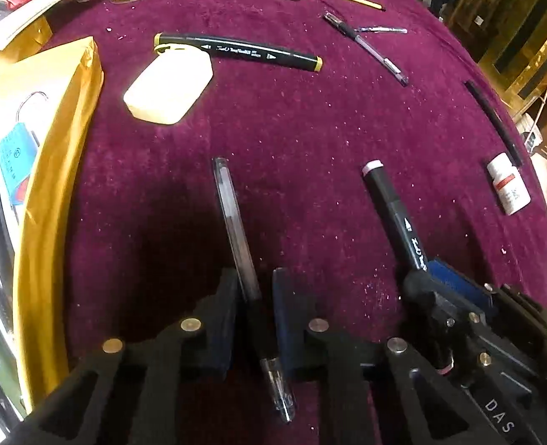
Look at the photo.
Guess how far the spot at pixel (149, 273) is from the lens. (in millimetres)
119
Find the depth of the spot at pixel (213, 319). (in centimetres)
7.9
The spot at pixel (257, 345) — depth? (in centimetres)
11.0
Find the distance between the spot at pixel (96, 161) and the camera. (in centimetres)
13.4
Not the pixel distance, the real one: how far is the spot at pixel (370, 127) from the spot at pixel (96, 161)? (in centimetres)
19.9
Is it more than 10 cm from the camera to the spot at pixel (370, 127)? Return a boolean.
True
